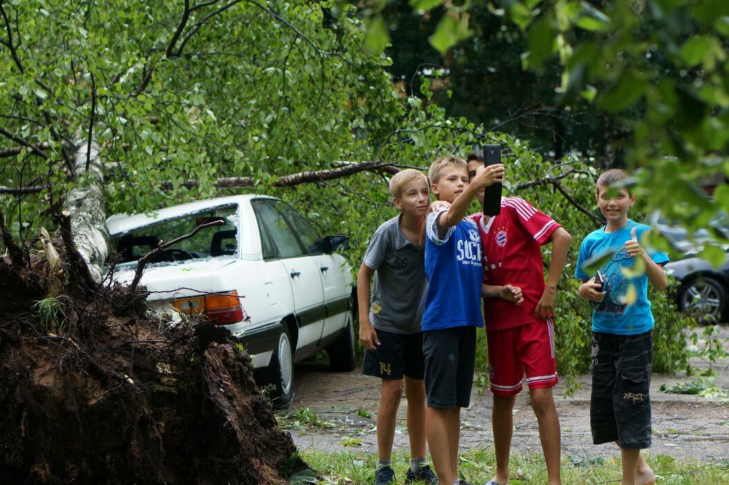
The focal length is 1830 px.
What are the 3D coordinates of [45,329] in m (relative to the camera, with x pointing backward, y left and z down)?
(-8.16, 1.42, 0.39)

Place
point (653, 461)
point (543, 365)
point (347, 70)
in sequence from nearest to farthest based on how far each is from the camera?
1. point (543, 365)
2. point (653, 461)
3. point (347, 70)

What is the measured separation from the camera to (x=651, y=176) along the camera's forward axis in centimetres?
308

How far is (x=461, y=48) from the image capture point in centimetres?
5025

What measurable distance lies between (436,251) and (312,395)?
22.3ft

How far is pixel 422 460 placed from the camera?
384 inches

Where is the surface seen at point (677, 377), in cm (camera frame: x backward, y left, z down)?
(-1730, -296, 127)

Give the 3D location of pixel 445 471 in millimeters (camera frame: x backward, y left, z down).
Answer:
(-8751, -387, 1092)

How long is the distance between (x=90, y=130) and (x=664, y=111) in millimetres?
10404

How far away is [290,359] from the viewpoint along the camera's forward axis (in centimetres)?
1384

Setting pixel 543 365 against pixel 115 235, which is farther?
pixel 115 235

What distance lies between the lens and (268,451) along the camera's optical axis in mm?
9384

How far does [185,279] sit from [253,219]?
7.04 feet

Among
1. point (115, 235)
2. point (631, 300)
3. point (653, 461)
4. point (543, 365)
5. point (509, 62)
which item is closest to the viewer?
point (631, 300)

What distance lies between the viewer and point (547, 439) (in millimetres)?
8555

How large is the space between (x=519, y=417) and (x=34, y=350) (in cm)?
642

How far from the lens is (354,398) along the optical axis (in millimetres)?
15360

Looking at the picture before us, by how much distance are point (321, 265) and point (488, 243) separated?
23.0 feet

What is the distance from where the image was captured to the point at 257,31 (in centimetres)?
1740

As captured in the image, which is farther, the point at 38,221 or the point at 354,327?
the point at 354,327

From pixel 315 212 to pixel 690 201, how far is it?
15.4 meters

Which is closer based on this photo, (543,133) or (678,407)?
(678,407)

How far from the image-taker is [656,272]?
8148mm
